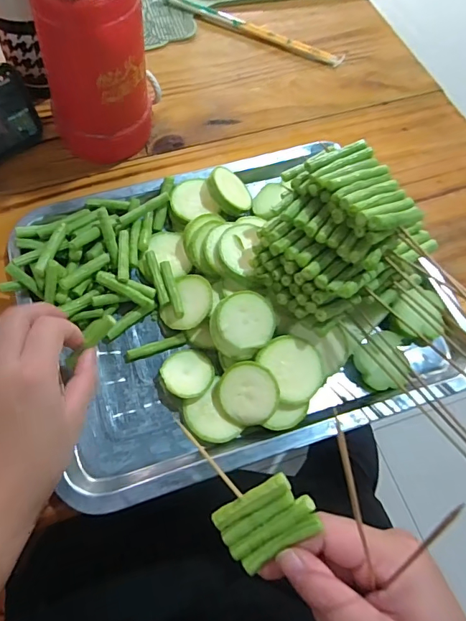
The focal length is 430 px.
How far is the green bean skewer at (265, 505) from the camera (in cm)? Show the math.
Opposite edges: (179, 421), (268, 563)
Real size: about 8.9 cm
Apparent size = sqrt((268 - 179)^2 + (563 - 421)^2) = 168 px
Depth = focal length * real size / apparent size = 430 * 8.9 / 168 = 22.8 cm
